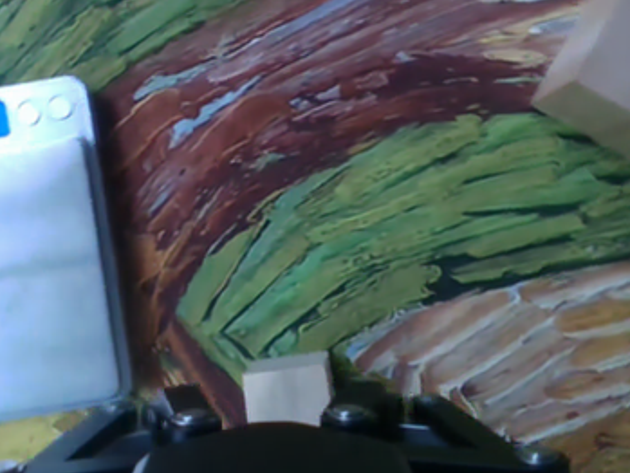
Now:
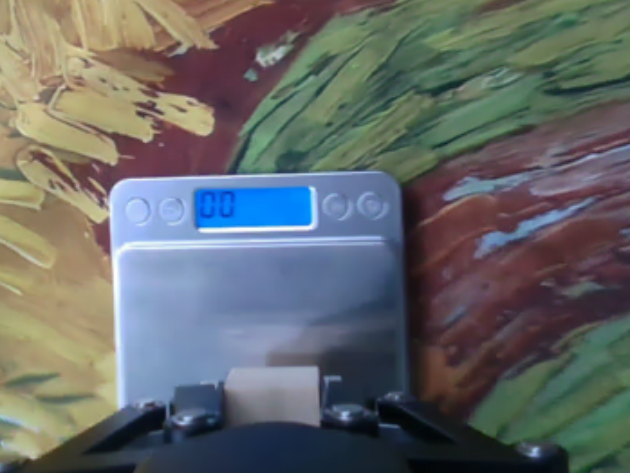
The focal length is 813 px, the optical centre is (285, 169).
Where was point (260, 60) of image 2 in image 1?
out of view
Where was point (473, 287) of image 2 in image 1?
[172, 175]
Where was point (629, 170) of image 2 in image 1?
[286, 46]
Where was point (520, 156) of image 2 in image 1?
[196, 50]
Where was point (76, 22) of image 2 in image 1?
out of view
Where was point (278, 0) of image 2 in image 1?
out of view
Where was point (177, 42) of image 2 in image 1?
out of view
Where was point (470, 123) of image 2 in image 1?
[146, 27]
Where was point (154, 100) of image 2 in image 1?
out of view
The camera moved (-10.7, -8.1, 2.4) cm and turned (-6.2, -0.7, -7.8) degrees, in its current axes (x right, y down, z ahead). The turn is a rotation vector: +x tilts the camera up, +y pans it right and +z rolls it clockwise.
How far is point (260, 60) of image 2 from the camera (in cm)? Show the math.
Match in image 1: out of view, so can't triangulate
Depth by eye ≈ 29.8 cm
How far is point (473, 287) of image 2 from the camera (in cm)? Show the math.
Match in image 1: (172, 175)
Lens distortion: small
Corrected for the turn = (172, 175) rotated by (6.2, 0.7, 7.8) degrees = (188, 72)
Shift in x = 188 − 473 = -285 px
Pixels from centre = 188 − 285 = -97 px
Depth = (focal length × move right − pixels from centre × move ahead) / shift = (813 × (-10.7) − (-97) × 2.4) / (-285) = (-8699.1 − (-232.8)) / (-285) = -8466.3 / (-285) = 29.7 cm
